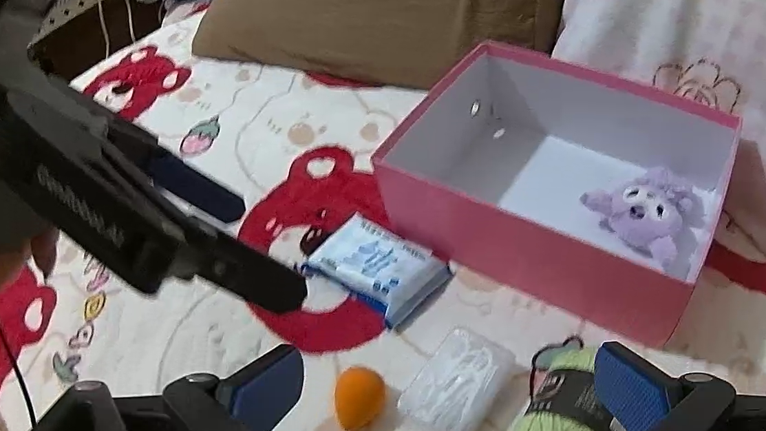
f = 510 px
The true width of the orange teardrop sponge at 360,390 is 3.9 cm.
Seen from the camera, the purple plush toy at 647,210 lies at a depth of 44.8 cm.
In the depth comparison of the pink box at 483,176 and the orange teardrop sponge at 360,390, the closer one is the orange teardrop sponge.
